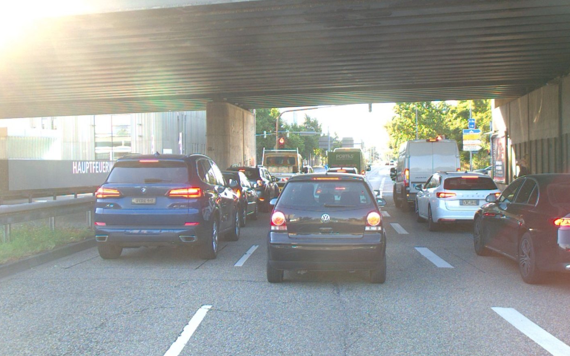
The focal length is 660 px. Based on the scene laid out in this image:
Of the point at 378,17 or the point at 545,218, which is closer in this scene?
the point at 545,218

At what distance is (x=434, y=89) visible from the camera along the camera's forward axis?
33.0 m

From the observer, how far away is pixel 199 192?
35.0 ft

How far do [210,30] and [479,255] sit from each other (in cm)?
953

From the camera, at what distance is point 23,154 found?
175ft

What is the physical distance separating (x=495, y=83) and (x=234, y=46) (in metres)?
16.4

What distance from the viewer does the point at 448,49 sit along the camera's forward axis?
21.2 metres

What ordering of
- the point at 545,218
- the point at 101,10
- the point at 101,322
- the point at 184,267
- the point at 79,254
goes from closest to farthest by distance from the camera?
the point at 101,322 < the point at 545,218 < the point at 184,267 < the point at 79,254 < the point at 101,10

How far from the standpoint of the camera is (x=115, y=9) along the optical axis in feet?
51.4

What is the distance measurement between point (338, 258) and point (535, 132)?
23.6 m

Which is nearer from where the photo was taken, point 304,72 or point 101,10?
point 101,10

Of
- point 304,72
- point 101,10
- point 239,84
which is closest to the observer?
point 101,10

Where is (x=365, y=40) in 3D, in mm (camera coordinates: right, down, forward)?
(2347, -3840, 19072)

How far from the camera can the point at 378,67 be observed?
82.1 ft

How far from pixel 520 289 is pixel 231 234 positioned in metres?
6.89

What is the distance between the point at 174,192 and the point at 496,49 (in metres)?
14.3

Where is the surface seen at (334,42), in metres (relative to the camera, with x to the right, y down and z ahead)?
(1.47, -3.83, 19.35)

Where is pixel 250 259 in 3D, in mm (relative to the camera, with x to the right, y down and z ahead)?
(-591, 1325, 11289)

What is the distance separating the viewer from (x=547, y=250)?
839cm

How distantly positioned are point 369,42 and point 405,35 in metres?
1.63

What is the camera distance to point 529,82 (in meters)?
30.9

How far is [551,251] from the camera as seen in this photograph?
815 centimetres

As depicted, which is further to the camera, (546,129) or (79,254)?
(546,129)
